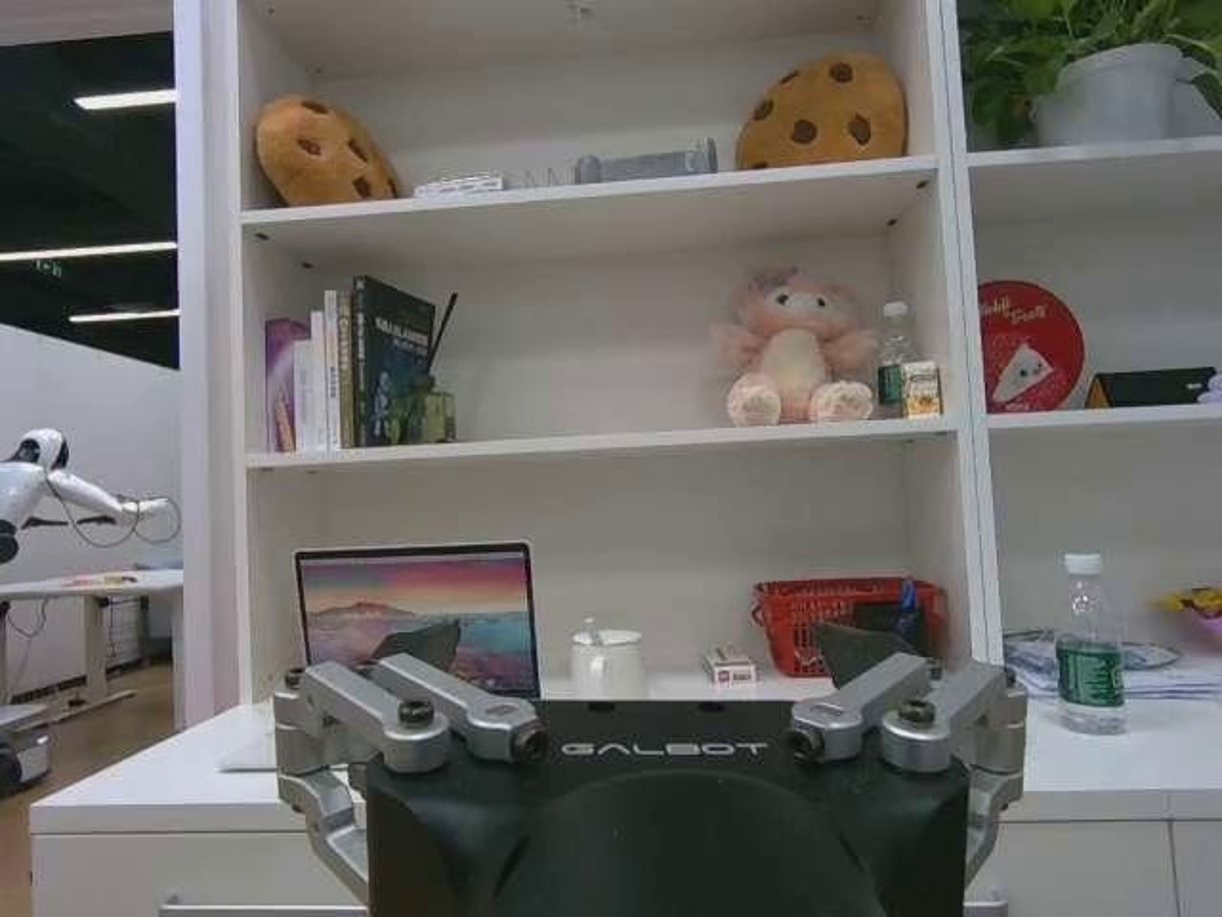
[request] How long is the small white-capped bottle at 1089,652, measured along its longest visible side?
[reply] 17.9 cm
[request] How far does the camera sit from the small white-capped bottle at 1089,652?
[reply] 74.4 cm
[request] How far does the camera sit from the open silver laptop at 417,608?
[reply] 92.9 cm
